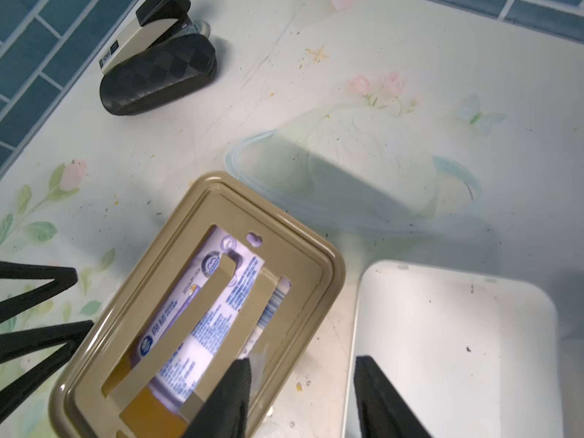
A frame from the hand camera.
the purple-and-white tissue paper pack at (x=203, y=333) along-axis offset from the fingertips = 0.061 meters
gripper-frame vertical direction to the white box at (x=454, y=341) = Down
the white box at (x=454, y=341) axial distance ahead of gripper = 0.089 meters
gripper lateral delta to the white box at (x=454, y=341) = Right: 0.137 meters
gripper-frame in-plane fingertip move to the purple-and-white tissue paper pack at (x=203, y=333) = Left: 0.066 meters, down: 0.053 meters
